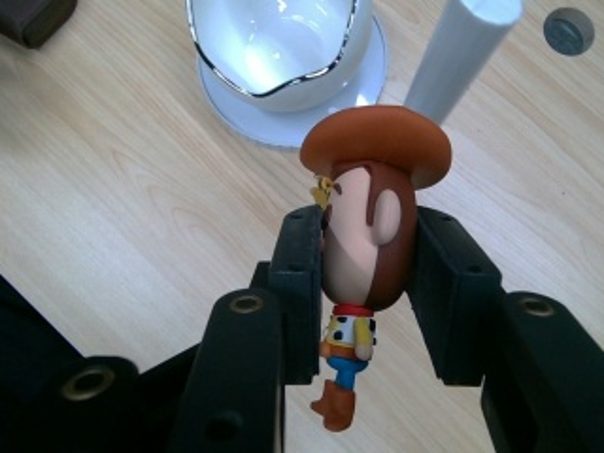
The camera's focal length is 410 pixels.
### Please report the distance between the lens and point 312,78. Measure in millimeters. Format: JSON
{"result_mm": 282}

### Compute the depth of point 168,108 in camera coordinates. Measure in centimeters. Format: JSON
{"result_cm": 38.1}

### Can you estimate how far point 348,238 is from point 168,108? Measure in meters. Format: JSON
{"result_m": 0.335}

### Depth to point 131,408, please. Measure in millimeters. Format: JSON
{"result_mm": 58}

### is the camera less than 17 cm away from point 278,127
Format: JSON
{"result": false}

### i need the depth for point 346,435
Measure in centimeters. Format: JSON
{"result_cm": 33.8}

